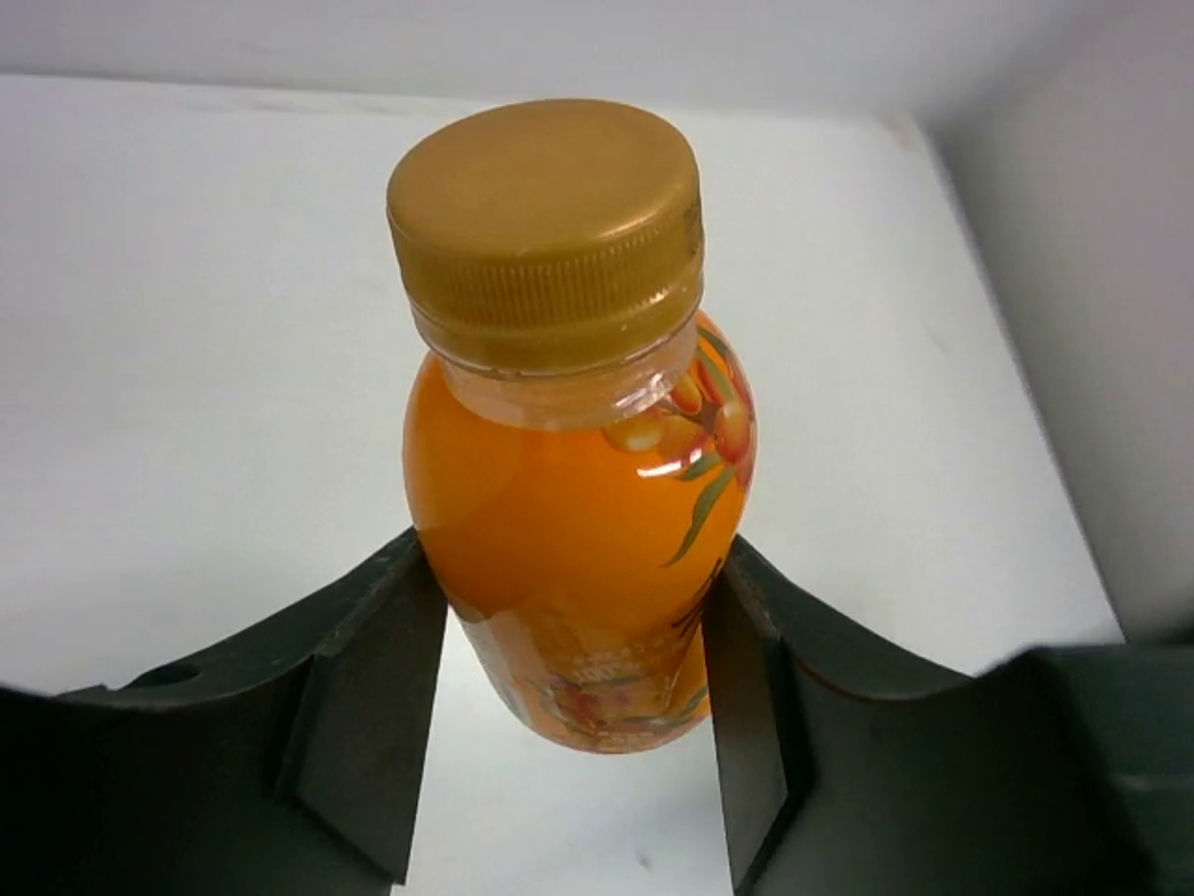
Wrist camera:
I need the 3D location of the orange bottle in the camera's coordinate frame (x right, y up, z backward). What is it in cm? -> (-0.3, 0.1, -9.5)
